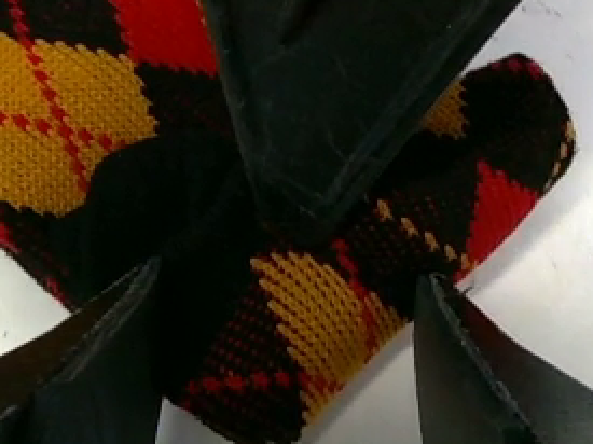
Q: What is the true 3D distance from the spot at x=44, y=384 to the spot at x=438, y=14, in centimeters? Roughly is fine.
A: Approx. 6 centimeters
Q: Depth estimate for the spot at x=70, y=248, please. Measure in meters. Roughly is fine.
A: Approx. 0.15 meters
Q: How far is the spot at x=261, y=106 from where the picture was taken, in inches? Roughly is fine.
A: Approx. 5 inches
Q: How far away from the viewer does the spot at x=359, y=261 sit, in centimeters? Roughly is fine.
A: Approx. 14 centimeters
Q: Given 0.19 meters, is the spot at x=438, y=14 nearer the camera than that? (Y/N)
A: Y
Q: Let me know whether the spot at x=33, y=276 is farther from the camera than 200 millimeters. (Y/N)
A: N
